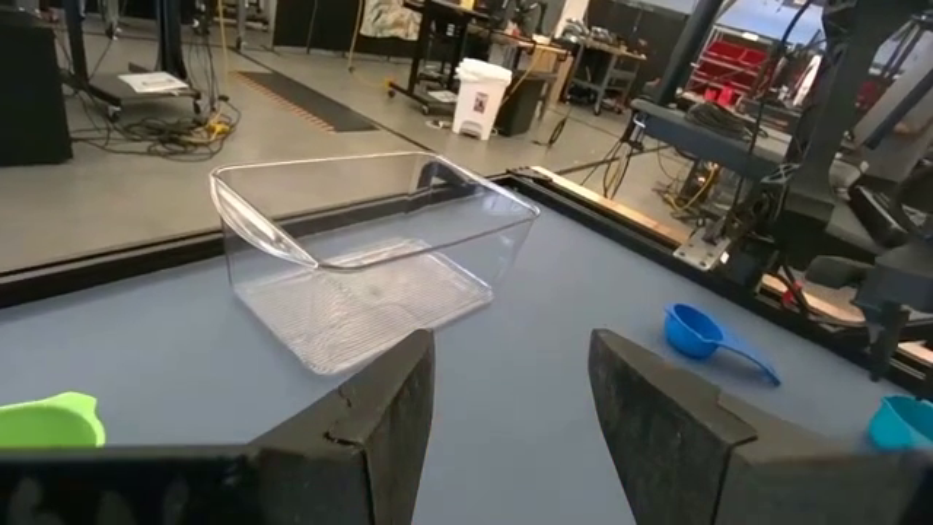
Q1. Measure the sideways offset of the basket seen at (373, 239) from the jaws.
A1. Left 12.0 centimeters.

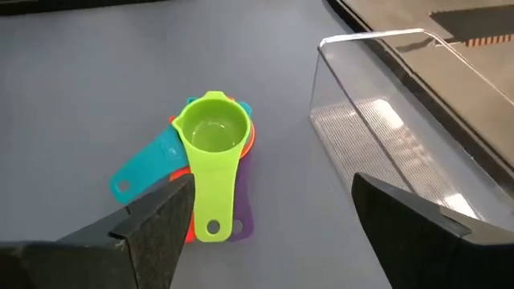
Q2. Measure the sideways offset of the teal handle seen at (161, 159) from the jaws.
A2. Left 9.1 centimeters.

